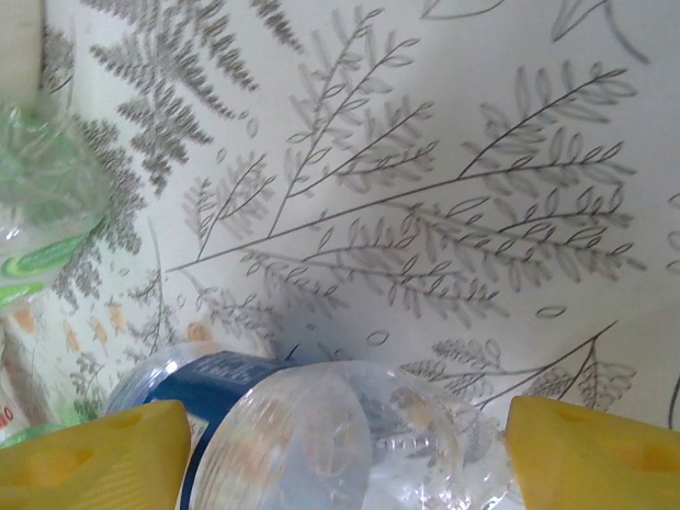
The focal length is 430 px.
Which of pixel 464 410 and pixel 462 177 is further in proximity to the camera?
pixel 464 410

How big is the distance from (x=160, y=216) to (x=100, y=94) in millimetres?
48

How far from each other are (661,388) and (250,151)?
0.368 feet

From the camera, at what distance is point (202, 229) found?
0.148 metres

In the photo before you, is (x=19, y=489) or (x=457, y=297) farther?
(x=457, y=297)

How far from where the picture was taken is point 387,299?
11.4cm

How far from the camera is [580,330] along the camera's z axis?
8.8 centimetres

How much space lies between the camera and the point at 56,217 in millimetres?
154

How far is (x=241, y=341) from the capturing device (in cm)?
15.9

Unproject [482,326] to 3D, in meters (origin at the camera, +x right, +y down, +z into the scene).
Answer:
(0.034, 0.017, 0.101)

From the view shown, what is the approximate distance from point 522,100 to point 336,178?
4.7 centimetres

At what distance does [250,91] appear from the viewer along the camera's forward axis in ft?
0.375

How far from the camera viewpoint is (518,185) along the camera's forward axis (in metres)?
0.085

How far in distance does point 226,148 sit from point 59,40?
88 mm

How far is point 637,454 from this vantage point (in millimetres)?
71

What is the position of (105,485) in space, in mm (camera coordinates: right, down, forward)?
(-35, 34, 63)

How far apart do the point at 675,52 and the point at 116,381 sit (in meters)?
0.275

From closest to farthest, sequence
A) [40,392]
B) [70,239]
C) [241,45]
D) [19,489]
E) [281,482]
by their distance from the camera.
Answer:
1. [19,489]
2. [281,482]
3. [241,45]
4. [70,239]
5. [40,392]

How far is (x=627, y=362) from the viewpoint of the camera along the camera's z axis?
0.085 metres

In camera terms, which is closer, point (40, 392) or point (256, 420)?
point (256, 420)

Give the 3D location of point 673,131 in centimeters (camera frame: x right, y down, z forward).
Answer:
(5.4, -2.0, 6.8)

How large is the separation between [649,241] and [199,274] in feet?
0.448

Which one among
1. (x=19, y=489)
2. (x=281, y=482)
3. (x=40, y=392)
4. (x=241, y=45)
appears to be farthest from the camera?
(x=40, y=392)
